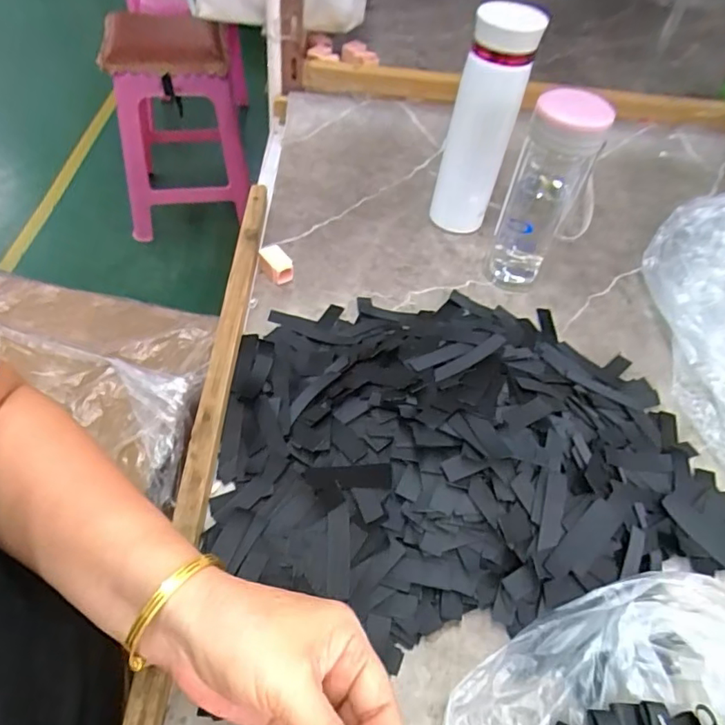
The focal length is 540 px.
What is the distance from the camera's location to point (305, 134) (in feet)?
2.626

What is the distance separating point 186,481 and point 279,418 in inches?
3.53

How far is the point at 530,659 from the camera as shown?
0.318 m

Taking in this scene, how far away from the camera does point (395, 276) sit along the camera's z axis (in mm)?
602

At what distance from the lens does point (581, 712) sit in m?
0.329

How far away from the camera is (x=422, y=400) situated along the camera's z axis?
391 mm

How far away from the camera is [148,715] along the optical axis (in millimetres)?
294

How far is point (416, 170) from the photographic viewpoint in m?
0.750

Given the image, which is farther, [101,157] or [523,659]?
[101,157]

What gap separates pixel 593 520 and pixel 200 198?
152.3 centimetres

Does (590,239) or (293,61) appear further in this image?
(293,61)

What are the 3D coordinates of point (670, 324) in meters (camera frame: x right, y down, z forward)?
(0.312, -0.037, 0.562)

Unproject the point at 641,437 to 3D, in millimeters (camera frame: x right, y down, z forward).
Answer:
(244, 66, 479)

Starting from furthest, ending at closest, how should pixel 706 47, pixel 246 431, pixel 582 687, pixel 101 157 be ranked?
pixel 101 157, pixel 706 47, pixel 246 431, pixel 582 687

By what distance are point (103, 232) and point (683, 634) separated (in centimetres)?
173.1

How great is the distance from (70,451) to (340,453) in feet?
0.592

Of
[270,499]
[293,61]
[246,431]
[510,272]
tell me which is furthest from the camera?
[293,61]

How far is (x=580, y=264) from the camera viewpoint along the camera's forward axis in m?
0.644

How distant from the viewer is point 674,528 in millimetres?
414

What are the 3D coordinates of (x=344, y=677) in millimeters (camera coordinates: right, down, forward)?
(-8, 143, 237)

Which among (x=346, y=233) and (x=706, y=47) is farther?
(x=706, y=47)

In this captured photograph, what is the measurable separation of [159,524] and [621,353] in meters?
0.466

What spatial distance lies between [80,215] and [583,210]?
1577 mm
